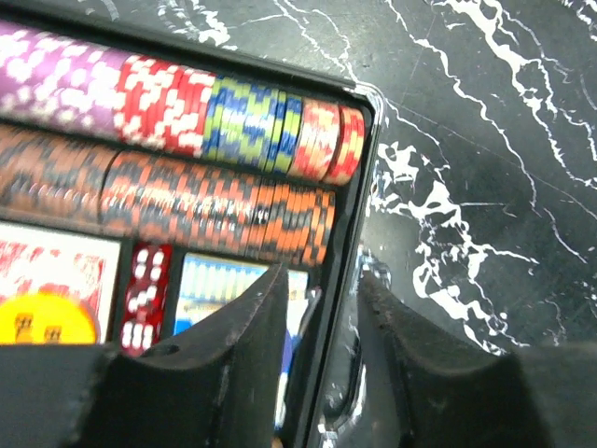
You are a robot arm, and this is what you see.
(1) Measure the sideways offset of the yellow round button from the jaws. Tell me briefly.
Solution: Just about 13 cm left.
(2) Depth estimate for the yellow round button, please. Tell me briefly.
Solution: I'd say 19 cm.
